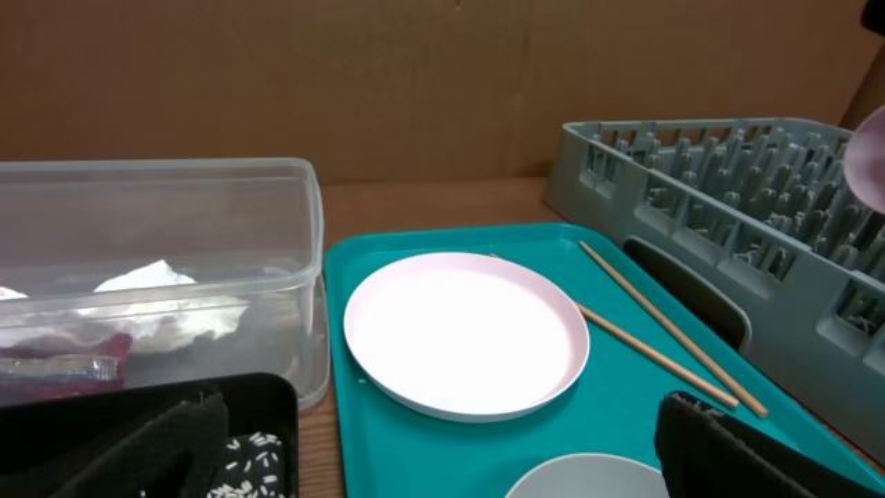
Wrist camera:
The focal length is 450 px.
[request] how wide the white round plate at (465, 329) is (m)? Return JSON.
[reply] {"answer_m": 0.182}
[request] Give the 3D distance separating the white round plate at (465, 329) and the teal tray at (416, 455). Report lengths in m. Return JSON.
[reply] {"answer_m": 0.117}
